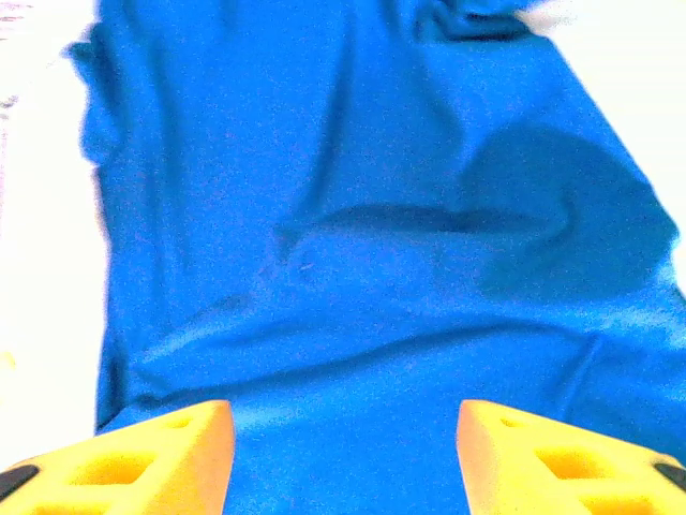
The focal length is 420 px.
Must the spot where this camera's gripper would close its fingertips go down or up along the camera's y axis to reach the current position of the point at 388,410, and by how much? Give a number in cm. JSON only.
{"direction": "down", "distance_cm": 4.4}

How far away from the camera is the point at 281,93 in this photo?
0.297 m

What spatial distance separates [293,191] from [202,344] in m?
0.133

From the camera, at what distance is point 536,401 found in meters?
0.184

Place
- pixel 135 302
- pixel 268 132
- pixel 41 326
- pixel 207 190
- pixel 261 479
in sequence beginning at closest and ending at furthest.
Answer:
pixel 261 479 → pixel 268 132 → pixel 207 190 → pixel 135 302 → pixel 41 326

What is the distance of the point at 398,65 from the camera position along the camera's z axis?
0.241 m

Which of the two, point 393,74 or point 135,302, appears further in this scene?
point 135,302

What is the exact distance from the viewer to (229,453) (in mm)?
91

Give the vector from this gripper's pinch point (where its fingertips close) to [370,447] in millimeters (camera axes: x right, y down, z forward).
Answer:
(14, 66, 135)

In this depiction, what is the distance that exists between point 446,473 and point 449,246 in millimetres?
110

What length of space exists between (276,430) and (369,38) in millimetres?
250

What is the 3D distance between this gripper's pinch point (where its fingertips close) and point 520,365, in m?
0.124

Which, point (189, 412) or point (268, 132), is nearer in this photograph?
point (189, 412)

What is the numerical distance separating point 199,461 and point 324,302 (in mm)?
176

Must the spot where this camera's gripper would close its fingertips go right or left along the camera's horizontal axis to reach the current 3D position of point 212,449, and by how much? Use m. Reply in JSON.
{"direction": "left", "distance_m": 0.025}

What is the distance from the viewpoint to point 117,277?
39.6 cm

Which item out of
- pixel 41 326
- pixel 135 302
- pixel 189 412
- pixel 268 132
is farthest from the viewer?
pixel 41 326

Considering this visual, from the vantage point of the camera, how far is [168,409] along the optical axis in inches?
12.60

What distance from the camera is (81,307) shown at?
0.445 metres

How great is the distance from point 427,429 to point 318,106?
204 mm

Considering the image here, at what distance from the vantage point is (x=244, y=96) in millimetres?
320

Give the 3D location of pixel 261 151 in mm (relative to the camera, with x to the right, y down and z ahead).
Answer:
(-59, -79, 303)

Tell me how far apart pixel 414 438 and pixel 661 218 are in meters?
0.149

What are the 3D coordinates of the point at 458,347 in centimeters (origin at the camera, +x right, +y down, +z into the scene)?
(5.6, 4.1, 20.4)

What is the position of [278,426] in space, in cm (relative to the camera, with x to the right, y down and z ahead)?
(-4.1, 10.4, 26.5)

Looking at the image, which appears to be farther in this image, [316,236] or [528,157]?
[316,236]

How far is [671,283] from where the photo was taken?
161 mm
